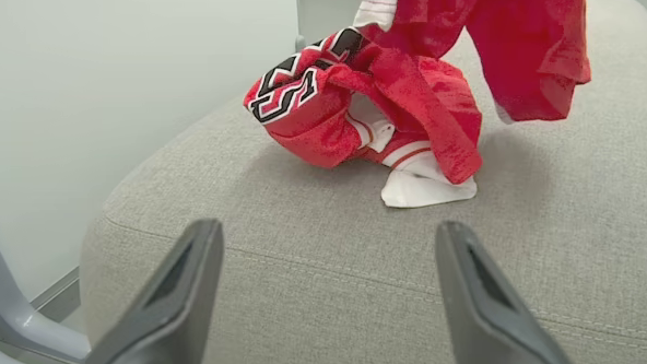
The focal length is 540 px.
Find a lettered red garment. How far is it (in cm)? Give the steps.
Position in the image: (300, 102)
Edges: (252, 87), (480, 116)
Size in pixels = sqrt((480 - 252)^2 + (116 - 87)^2) = 230 px
Real size: about 17.2 cm
Distance from the camera = focal length * real size / size in pixels = 540 * 17.2 / 230 = 40.4 cm
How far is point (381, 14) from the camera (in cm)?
33.1
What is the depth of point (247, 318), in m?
0.400
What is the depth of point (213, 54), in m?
1.083
